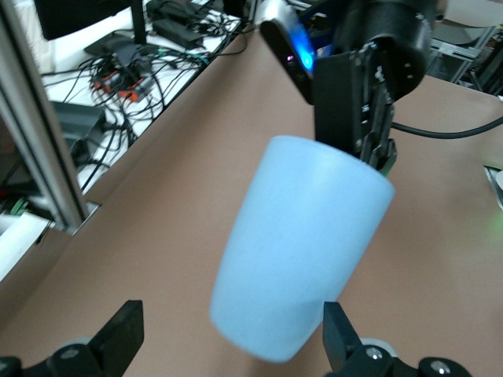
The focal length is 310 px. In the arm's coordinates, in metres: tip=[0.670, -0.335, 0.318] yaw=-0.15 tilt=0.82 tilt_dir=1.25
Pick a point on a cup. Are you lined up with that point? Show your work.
Cup: pixel (302, 244)
Spot straight below the gripper: (231, 318)
Offset right in the image ~ 0.033 m
Offset up in the image ~ 0.025 m
Image right, in the arm's axes = (cos(yaw), sin(yaw)) = (cos(-0.15), sin(-0.15)) = (0.989, -0.149)
Image up, in the arm's axes = (-sin(yaw), cos(yaw)) = (0.149, 0.989)
Move = offset right * image right + offset up * image up = 0.033 * (0.989, -0.149) + 0.025 * (0.149, 0.989) = (0.036, 0.020) m
Goal = tip + move = (0.670, -0.335) + (0.036, 0.020) = (0.706, -0.315) m
Length of the move = sqrt(0.036**2 + 0.020**2) = 0.041 m
Lined up (within 0.02 m)? 0.041 >= 0.02, so no
